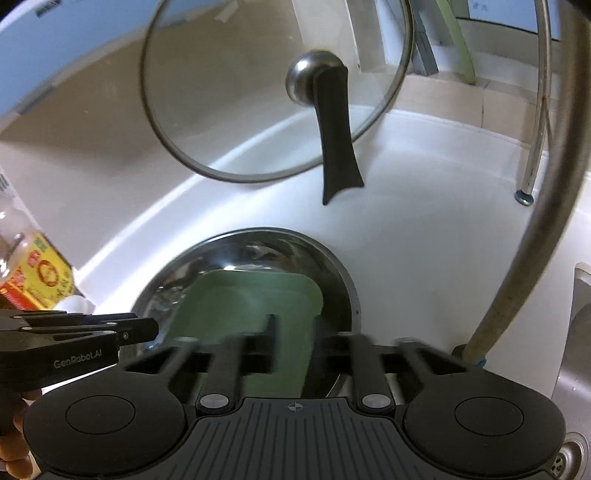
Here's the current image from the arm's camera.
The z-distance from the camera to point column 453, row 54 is 0.265 metres.
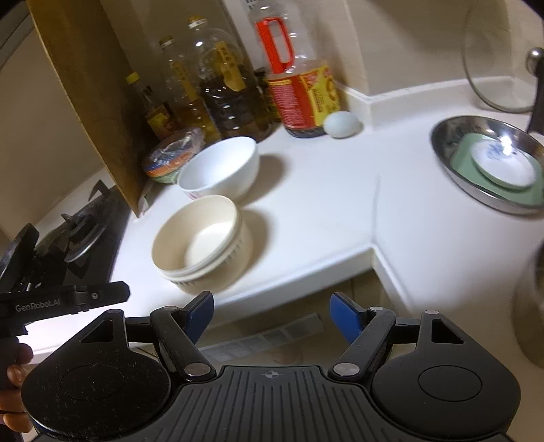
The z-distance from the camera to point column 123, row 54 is 0.474 metres.
